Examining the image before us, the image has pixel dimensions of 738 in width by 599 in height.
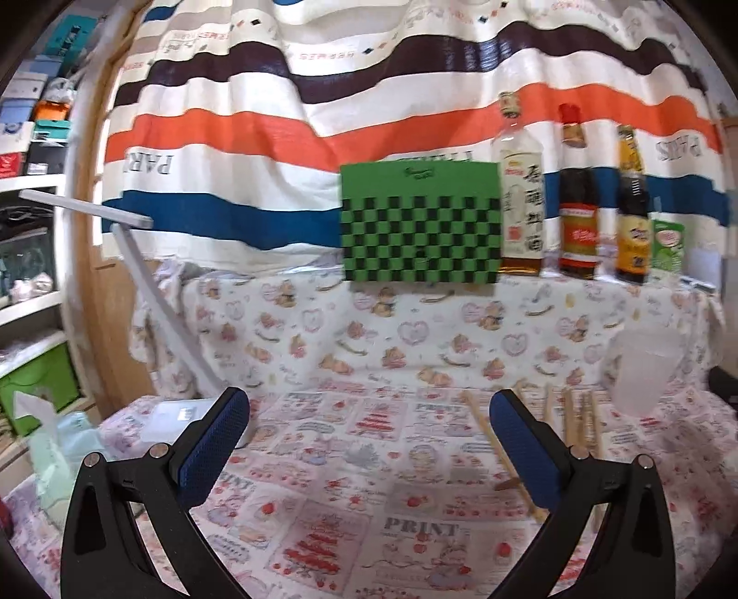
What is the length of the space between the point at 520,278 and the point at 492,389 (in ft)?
0.476

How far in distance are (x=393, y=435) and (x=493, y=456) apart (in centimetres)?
10.2

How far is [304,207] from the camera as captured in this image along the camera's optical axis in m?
0.358

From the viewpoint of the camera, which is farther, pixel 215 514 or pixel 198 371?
pixel 198 371

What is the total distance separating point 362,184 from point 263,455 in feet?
0.961

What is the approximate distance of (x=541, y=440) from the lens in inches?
2.59

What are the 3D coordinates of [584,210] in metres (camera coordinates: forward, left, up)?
(0.274, -0.284, 0.128)

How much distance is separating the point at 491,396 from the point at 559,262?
0.211m

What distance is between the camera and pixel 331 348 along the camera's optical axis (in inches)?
14.25

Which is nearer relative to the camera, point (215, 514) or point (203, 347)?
point (215, 514)

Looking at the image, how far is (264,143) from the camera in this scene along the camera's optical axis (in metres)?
0.308

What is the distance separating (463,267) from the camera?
285 millimetres

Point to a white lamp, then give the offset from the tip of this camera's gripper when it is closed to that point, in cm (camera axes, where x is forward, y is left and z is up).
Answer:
(158, 302), offset (8.2, 19.4, 3.9)

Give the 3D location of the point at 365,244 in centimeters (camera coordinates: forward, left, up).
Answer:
(29.9, 0.2, 6.8)

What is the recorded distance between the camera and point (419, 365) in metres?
0.348

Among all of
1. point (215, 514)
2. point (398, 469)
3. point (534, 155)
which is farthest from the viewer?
point (534, 155)

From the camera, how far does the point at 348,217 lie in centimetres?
29.4

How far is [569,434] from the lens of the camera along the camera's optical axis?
0.219 metres
